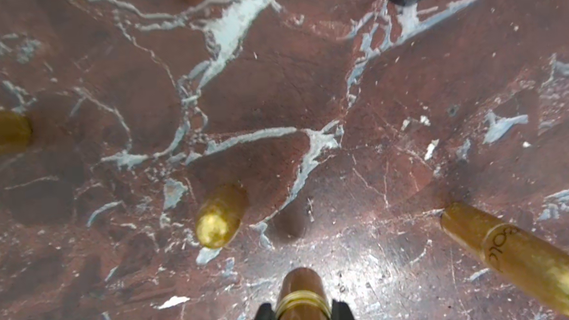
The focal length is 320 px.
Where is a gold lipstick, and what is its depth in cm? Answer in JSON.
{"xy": [549, 274], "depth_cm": 10.5}
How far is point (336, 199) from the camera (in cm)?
15.9
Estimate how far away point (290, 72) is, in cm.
15.3
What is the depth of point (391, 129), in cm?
16.0
